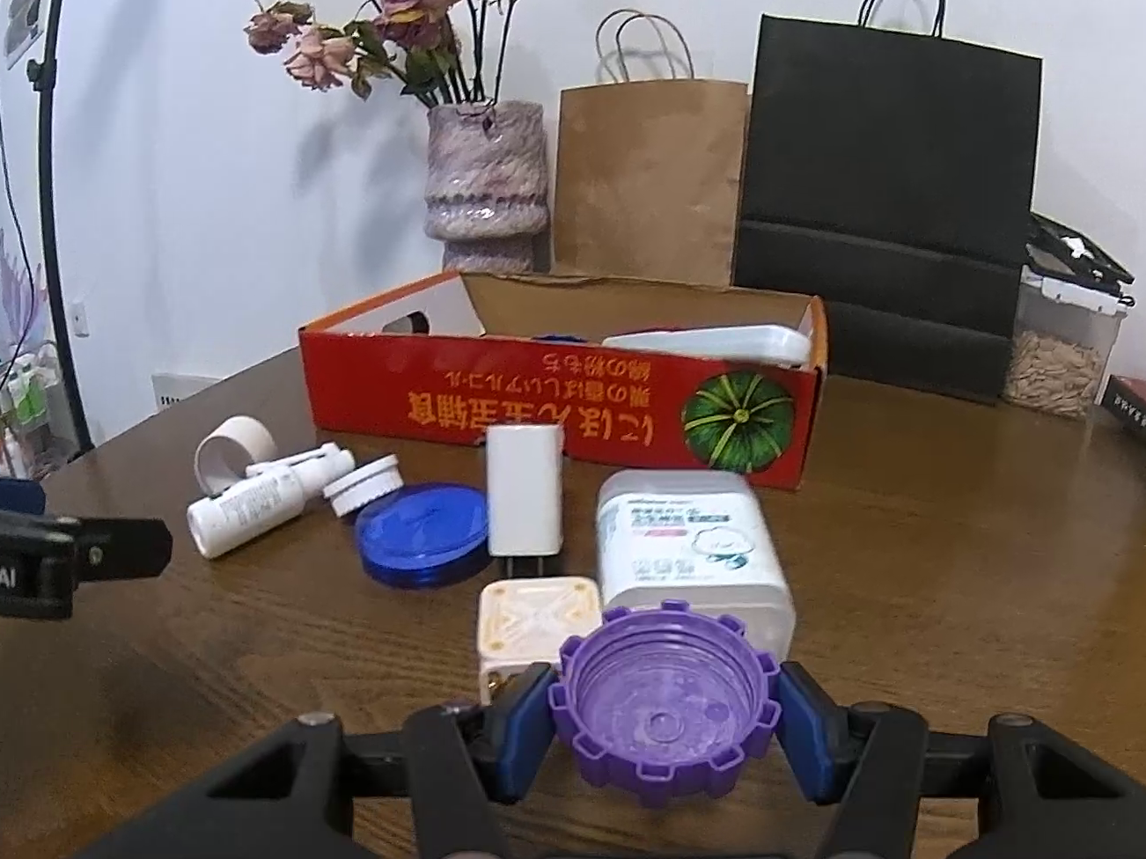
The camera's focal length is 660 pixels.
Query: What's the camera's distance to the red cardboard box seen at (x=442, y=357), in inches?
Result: It's 13.9 inches away.
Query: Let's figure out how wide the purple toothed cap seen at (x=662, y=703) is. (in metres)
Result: About 0.046 metres, judging by the image.
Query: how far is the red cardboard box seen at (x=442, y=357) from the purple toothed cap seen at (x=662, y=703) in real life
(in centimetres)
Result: 28.3 centimetres or so.
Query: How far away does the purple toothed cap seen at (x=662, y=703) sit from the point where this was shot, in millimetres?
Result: 141 millimetres, roughly.
